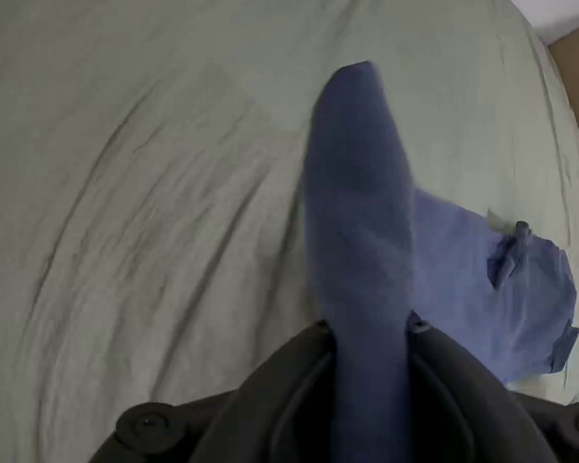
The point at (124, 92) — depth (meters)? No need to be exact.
Roughly 0.14 meters from the viewpoint.
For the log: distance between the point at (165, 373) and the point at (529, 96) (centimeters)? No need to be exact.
Just about 66 centimeters.
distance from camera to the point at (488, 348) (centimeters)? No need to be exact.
The depth is 21 centimeters.
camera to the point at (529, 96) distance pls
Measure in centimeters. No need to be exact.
Depth: 39 centimeters.
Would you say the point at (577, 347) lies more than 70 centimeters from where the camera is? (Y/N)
N
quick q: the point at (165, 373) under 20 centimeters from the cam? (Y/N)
Y
